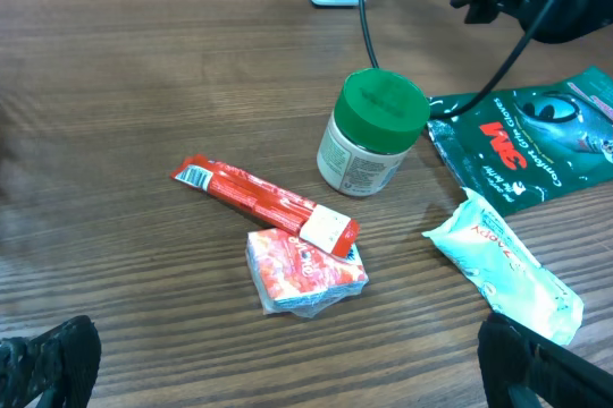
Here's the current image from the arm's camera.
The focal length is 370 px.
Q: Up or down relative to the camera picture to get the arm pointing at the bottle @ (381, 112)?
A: Up
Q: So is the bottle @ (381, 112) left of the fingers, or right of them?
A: Right
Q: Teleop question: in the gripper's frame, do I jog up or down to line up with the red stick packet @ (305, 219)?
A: Down
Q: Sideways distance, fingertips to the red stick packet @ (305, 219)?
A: Right 1.1 cm
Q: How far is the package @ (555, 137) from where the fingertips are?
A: Approximately 41.5 cm
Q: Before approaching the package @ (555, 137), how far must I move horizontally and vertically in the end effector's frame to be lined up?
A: Right 27.9 cm, down 3.3 cm
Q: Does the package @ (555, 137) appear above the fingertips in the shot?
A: Yes
